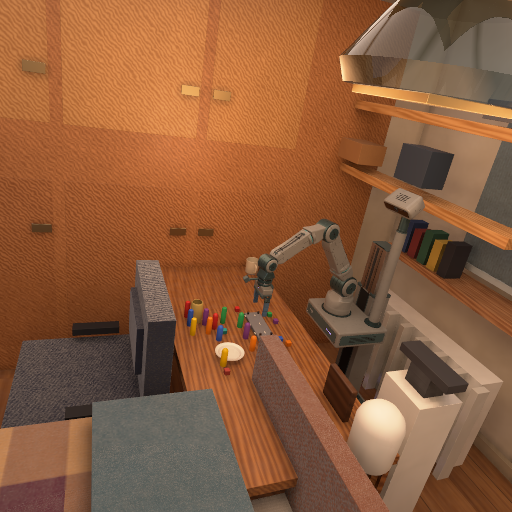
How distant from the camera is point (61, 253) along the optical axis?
2411 millimetres

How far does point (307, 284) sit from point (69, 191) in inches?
68.91

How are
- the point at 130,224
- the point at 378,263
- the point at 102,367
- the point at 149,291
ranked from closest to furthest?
the point at 149,291 < the point at 102,367 < the point at 378,263 < the point at 130,224

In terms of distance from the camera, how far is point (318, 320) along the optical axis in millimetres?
2215

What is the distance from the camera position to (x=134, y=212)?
96.40 inches

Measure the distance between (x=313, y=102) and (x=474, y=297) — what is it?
4.858 ft

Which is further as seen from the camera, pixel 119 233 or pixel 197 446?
pixel 119 233

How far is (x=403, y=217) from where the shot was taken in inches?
76.08

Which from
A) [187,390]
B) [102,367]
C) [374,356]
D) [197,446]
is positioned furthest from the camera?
[374,356]

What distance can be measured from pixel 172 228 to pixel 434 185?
4.934ft

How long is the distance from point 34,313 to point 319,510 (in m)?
2.032

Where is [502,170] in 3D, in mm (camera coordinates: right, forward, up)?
(1393, 2326, 483)

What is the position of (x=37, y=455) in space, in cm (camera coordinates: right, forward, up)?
(-73.3, 138.1, -66.9)

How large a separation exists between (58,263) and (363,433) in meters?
1.927

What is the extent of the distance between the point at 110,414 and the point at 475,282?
2.179 metres

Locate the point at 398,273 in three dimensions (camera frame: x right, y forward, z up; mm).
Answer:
(1171, 3382, -144)

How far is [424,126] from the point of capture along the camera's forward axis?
3.121m

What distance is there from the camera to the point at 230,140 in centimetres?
245.6

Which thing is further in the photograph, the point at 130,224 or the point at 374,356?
the point at 374,356

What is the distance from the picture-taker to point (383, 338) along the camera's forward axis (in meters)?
2.150

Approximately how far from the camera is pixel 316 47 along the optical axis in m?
2.393

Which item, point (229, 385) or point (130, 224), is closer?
point (229, 385)

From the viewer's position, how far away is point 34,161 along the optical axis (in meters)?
2.161
